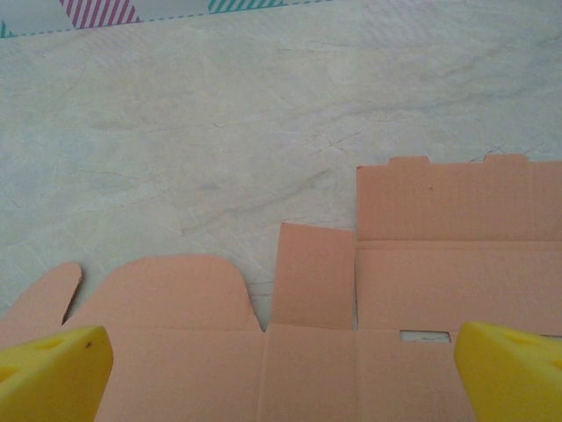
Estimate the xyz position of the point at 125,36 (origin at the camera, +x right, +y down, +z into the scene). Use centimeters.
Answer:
(-16.4, -19.0, 37.0)

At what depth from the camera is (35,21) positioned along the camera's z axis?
0.422 metres

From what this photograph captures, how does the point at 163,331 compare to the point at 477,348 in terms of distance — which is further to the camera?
the point at 163,331

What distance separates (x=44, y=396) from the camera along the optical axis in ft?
0.229

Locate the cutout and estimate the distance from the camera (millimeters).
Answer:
(421, 264), 165 millimeters

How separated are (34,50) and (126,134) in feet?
0.747

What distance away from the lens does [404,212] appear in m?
0.178

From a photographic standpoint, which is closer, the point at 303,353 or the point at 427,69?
the point at 303,353

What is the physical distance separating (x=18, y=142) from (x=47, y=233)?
0.115 metres

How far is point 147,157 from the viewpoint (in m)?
0.241

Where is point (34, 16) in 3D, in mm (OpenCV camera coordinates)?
(-296, -239, 418)

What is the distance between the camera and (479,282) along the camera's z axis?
156mm

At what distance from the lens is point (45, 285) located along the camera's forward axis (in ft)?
0.612

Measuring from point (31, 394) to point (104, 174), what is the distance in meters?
0.193

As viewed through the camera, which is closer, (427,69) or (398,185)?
(398,185)

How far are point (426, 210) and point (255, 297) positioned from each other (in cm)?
9.7

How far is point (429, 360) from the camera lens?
0.139 meters

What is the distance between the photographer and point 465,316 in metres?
0.148
